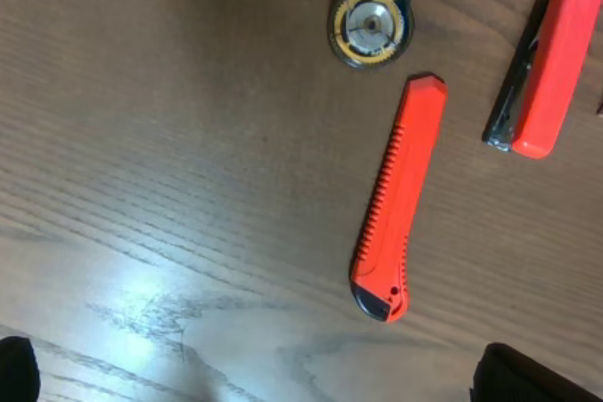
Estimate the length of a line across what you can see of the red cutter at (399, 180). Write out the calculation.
True size ≈ 14.5 cm
Opposite edges: (374, 317), (418, 77)
Apparent size = √((418 - 374)² + (317 - 77)²) = 244 px
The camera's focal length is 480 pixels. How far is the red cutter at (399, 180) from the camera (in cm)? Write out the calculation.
Distance = focal length × true size / apparent size = 480 × 14.5 / 244 = 28.5 cm
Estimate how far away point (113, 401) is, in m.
0.302
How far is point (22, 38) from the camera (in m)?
0.265
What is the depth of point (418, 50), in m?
0.279
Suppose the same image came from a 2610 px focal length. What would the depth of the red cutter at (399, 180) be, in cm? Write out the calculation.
Distance = focal length × true size / apparent size = 2610 × 14.5 / 244 = 155.1 cm
